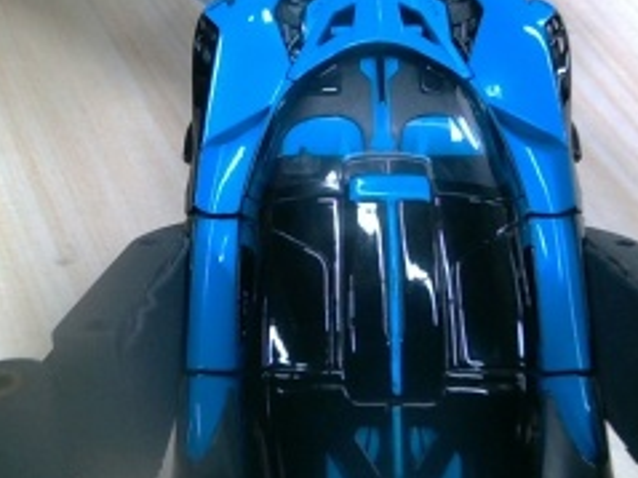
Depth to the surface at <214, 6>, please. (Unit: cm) About 9.3 cm from the camera.
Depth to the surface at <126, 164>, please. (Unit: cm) About 16.6 cm from the camera.
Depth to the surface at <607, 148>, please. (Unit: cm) About 16.5 cm from the camera.
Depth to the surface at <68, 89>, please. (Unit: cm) About 17.6 cm from the camera.
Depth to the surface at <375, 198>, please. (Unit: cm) About 8.0 cm from the camera.
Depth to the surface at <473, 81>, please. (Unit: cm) About 8.6 cm from the camera.
